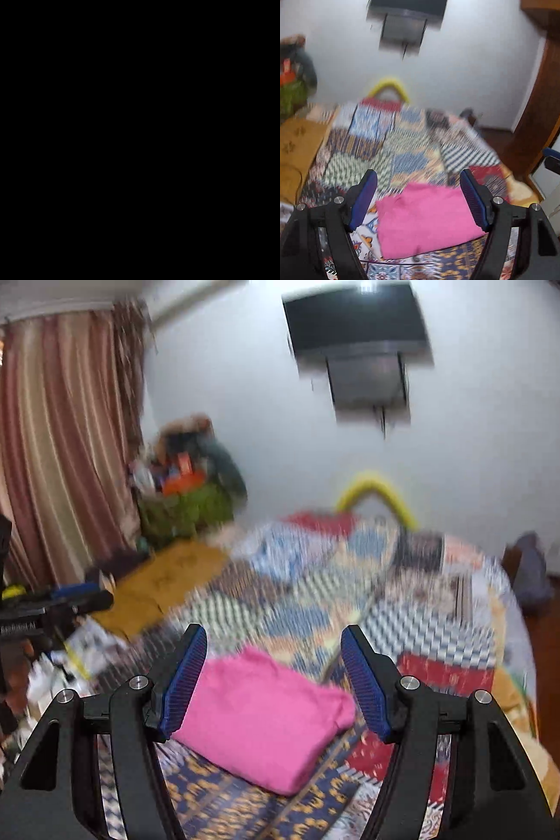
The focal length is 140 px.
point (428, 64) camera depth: 1.39 m.
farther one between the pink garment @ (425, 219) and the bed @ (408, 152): The bed.
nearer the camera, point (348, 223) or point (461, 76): Point (348, 223).
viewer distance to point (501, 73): 1.58 m.
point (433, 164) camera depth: 0.47 m.
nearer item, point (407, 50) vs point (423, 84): Point (407, 50).
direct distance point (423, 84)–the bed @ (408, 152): 1.18 m.
